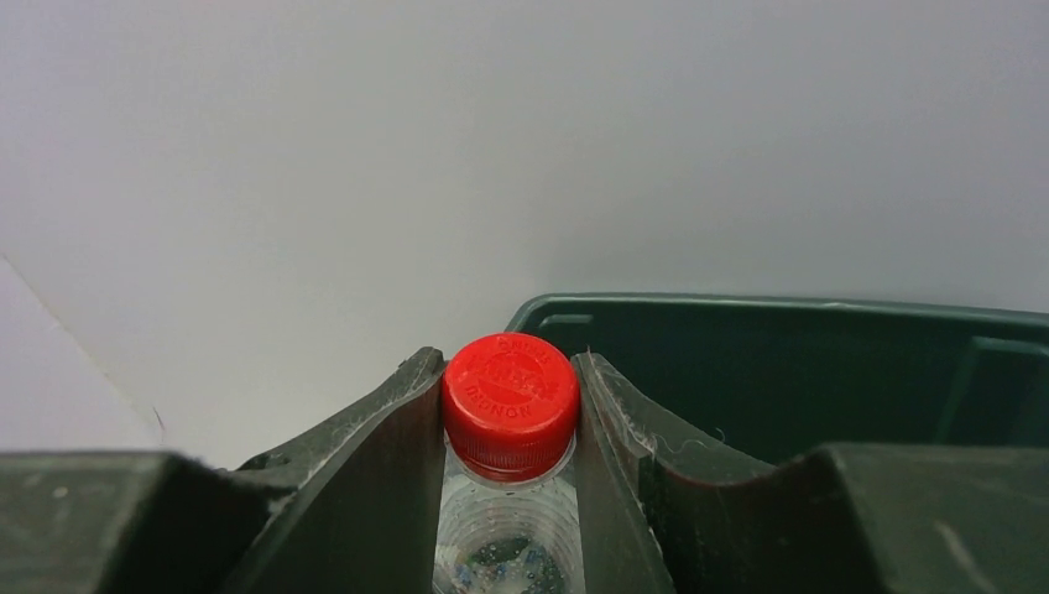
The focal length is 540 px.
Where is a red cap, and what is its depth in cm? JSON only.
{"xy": [511, 384], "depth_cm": 11.7}
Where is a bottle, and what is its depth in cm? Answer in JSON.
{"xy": [511, 439], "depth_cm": 11.0}
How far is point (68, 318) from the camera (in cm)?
58.4
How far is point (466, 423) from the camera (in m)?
0.111
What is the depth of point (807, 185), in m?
0.297
